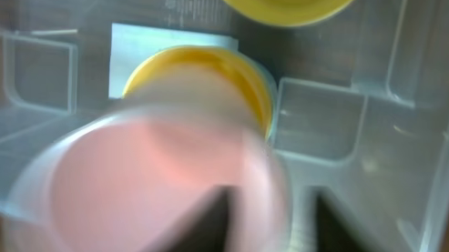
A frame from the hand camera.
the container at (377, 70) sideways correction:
91 millimeters right
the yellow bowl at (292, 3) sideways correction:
17 millimeters right
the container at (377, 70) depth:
250 millimeters
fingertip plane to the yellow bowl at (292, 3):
162 millimeters
